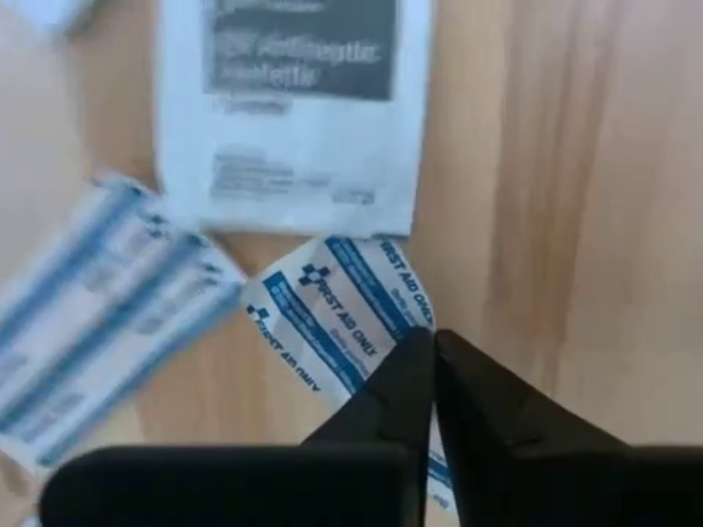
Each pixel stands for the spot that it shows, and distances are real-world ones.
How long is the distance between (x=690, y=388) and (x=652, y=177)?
54 mm

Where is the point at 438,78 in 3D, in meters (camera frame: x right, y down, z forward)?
(0.018, -0.037, 0.095)

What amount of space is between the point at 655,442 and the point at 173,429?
0.128 metres

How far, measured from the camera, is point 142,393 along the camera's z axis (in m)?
0.132

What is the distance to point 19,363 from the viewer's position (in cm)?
13.4

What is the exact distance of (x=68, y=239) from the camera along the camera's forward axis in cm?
11.9

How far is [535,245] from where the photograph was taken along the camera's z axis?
0.338ft

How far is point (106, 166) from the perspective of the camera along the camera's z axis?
0.112 metres

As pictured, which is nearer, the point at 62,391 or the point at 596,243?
the point at 596,243

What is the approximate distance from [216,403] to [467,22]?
0.110m

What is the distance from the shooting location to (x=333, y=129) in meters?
0.101

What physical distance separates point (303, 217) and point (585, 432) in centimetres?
7.2

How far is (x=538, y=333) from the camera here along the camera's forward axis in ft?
0.360

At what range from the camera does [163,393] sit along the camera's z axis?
131 mm

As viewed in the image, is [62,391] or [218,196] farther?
[62,391]

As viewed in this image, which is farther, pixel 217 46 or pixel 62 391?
pixel 62 391

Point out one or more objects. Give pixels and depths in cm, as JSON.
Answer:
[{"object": "dark label", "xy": [305, 53], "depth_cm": 9.7}, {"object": "narrow white-and-blue strip", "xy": [344, 321], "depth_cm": 11.5}]

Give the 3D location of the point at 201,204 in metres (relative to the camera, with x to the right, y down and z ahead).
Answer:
(-0.034, -0.014, 0.111)
